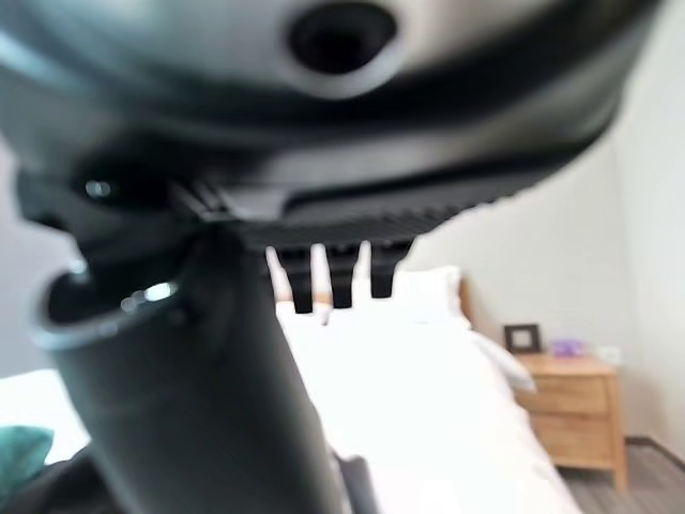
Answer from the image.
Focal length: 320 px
**Question:** If you stretched a string from the point at <293, 175> straight to the point at <268, 484>, how long would it be?
**Answer:** 2.9 inches

**Question:** What's the camera's distance to the point at <268, 484>?
**Answer:** 3.1 inches

**Question:** Has the point at <293, 175> got more than 1 inch of space between it and the camera?
**Answer:** yes

